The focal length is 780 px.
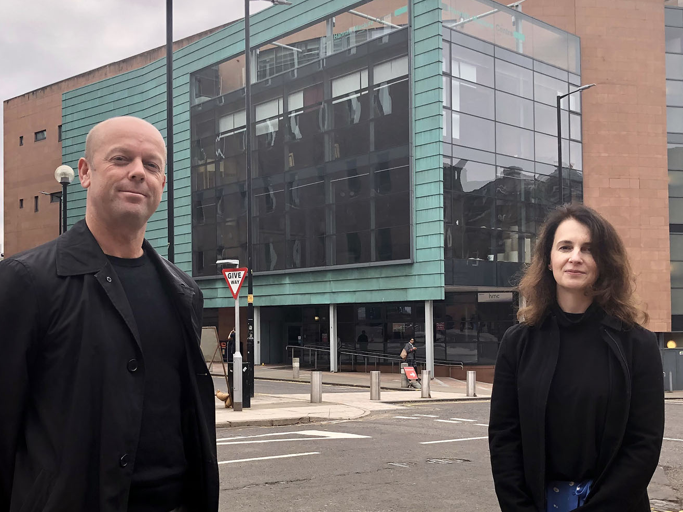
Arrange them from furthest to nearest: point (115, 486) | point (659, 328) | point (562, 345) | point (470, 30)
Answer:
point (659, 328), point (470, 30), point (562, 345), point (115, 486)

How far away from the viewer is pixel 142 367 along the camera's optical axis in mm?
2406

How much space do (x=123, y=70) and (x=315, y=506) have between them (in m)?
56.2

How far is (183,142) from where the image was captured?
135 ft

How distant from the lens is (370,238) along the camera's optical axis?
31.8 metres

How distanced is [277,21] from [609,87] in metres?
15.4

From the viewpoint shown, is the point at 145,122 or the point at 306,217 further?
the point at 306,217

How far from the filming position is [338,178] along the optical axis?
1308 inches

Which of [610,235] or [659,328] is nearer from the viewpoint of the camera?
[610,235]

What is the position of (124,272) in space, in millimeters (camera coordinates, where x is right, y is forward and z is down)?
(-717, 2604, 56)

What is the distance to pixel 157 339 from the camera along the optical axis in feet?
8.28

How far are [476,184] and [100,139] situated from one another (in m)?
29.0

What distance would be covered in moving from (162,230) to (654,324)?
1010 inches

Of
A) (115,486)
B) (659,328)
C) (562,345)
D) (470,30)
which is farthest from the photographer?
(659,328)

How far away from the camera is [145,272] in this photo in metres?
2.65

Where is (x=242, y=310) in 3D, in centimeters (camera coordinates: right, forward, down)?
(-524, 4155, 290)

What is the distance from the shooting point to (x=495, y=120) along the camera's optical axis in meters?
31.9

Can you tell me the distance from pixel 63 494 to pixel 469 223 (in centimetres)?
2911

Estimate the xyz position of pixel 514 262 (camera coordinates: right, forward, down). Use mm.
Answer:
(7172, 32335, 264)

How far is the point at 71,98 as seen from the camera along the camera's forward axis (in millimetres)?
48732

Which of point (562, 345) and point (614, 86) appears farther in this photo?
point (614, 86)

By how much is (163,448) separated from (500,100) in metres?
31.3

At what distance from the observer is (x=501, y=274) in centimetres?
3160
